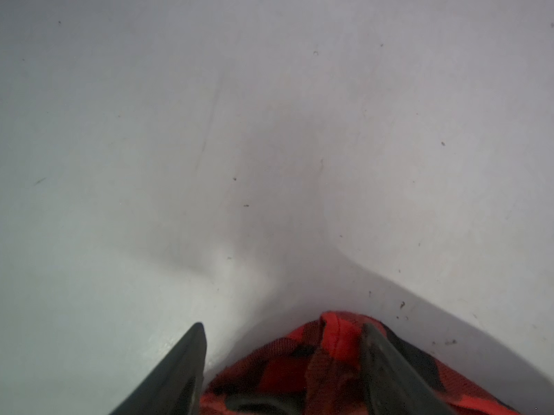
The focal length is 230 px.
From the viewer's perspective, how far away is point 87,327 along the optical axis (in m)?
0.12

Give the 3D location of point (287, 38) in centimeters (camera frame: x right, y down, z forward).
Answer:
(0.5, -7.5, 11.0)

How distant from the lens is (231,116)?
0.11 m

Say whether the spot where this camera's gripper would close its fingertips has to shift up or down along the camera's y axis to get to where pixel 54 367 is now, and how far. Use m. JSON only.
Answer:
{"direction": "down", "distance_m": 0.023}

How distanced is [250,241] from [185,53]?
8.8 cm

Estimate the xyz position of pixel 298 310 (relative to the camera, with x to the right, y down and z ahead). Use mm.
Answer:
(11, 50, 120)

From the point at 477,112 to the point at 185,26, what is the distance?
0.15 metres

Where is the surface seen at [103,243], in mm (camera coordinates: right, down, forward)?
(-83, 16, 115)

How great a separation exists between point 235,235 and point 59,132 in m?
0.09

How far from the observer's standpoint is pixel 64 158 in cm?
11.1

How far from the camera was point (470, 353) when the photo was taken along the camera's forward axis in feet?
0.40

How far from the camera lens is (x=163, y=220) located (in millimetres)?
115

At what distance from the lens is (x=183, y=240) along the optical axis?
11.6 cm

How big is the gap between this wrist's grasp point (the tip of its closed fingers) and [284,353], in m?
0.03

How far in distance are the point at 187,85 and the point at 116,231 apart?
7.3 cm

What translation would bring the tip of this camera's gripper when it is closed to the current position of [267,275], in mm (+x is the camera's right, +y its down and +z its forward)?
(-8, -18, 24)

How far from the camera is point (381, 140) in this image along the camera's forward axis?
11.4 cm

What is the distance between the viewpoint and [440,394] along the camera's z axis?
0.10 metres

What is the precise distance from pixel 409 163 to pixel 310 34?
76 mm

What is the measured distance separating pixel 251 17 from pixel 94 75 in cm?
7.6

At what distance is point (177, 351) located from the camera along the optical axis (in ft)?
0.26

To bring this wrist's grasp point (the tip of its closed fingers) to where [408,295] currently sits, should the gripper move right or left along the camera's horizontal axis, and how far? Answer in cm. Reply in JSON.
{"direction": "right", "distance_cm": 6.6}
